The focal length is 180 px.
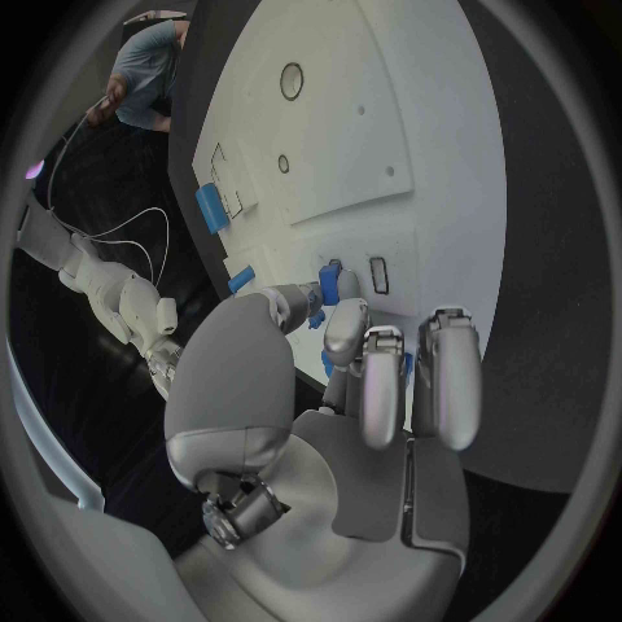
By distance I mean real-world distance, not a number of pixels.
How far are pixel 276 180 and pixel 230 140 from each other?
77 millimetres

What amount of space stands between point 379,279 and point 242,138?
17.0cm

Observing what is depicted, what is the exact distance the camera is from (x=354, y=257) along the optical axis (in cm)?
12.2

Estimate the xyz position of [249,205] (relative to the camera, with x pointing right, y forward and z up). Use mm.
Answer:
(-68, 166, 90)

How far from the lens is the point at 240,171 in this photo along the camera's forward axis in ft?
0.501

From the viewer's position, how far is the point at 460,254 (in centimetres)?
7.7

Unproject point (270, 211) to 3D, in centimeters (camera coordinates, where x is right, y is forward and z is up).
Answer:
(-4.5, 16.7, 8.2)

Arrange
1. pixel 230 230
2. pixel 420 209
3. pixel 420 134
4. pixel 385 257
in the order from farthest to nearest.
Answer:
pixel 230 230 → pixel 385 257 → pixel 420 209 → pixel 420 134

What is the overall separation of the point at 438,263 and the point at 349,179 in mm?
69

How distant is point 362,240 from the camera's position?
0.111 m

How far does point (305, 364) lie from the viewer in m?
0.302

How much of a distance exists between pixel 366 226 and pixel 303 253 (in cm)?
6.7

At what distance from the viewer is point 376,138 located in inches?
2.84

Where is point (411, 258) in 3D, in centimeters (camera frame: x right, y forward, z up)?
(5.9, 9.4, 2.5)

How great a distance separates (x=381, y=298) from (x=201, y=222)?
394 mm

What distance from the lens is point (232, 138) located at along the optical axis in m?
0.139

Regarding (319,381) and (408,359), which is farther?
(319,381)

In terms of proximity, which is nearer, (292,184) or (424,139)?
(424,139)

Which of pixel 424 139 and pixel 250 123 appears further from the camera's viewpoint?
pixel 250 123

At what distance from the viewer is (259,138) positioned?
4.76 inches

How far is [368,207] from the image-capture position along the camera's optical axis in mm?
103

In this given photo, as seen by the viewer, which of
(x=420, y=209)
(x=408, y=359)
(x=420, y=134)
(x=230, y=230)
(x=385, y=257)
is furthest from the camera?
(x=230, y=230)

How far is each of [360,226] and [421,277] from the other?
1.95 inches
